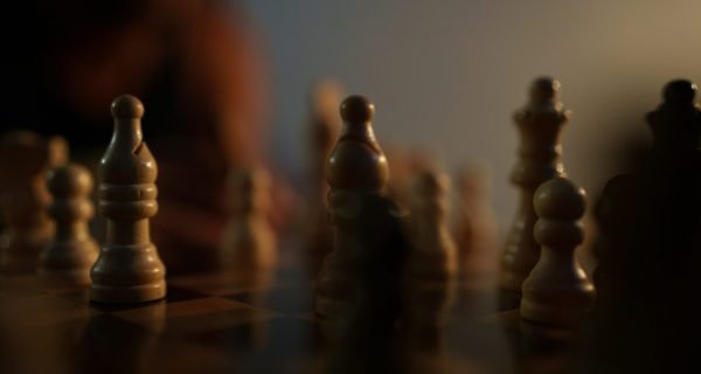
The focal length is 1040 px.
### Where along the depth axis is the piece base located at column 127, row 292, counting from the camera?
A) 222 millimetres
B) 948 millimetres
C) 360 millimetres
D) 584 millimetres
C)

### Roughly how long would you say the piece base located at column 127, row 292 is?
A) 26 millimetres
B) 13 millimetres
A)

